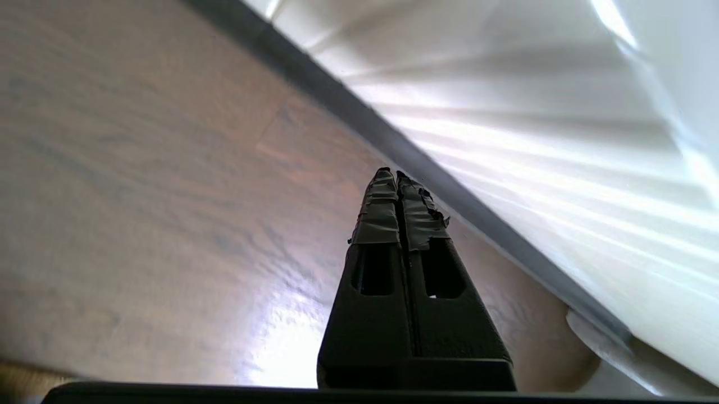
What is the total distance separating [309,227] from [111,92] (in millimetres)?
292

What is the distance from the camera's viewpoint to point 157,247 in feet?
1.518

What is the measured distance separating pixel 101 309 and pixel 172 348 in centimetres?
10.0

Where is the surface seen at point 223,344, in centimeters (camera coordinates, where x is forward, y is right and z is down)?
(50.2, -19.1, 19.8)

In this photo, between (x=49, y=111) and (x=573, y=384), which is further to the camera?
(x=573, y=384)

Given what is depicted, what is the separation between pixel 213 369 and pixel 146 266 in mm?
172

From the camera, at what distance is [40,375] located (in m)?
0.428

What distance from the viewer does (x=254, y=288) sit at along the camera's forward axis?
1.672 feet

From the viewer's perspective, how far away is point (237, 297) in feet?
1.645

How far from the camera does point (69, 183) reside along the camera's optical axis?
42.2 cm

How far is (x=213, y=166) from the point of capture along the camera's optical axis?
0.467 meters

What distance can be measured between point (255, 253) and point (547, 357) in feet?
2.133

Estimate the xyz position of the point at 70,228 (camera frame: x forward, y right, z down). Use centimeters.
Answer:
(42.6, -34.5, 3.0)

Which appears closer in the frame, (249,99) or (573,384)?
(249,99)

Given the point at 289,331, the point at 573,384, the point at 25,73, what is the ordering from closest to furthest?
the point at 25,73
the point at 289,331
the point at 573,384

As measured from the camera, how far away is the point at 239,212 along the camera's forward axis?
49.2cm

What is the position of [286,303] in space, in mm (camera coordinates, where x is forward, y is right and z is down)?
(526, -109, 146)

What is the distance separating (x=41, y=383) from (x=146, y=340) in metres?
0.117

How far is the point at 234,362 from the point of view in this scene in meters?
0.512

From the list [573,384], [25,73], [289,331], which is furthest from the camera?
[573,384]

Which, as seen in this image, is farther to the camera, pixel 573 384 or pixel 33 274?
pixel 573 384

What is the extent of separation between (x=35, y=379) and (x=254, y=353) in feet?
0.824

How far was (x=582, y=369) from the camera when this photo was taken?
2.628 feet
